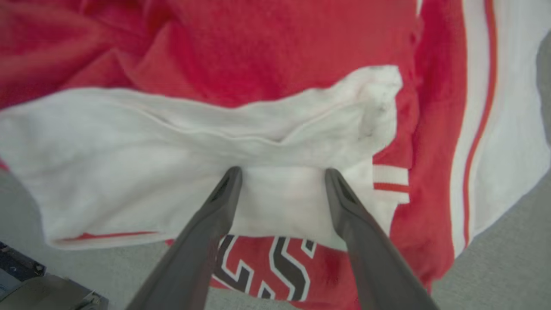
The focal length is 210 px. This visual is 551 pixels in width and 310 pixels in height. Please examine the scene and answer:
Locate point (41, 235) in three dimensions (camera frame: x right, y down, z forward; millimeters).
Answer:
(-163, 57, 140)

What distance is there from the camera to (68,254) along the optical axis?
14.3 cm

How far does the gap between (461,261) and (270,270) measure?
0.439ft

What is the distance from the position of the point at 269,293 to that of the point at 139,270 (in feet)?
0.312

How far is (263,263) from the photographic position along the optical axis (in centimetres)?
11.0

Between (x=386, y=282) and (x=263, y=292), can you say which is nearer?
(x=386, y=282)

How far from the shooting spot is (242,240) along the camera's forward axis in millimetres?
112

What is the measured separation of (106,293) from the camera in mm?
148

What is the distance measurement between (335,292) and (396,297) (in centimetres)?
6.4

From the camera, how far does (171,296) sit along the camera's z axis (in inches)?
2.13

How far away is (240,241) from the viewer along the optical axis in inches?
4.41

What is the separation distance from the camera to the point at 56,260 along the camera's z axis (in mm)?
146

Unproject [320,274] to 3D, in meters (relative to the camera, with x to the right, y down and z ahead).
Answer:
(0.024, 0.063, 0.109)

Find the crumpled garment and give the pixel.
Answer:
(279, 52)

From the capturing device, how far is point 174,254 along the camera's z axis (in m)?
0.064

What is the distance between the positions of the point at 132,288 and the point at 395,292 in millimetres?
169

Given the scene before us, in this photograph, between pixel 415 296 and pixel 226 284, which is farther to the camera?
pixel 226 284
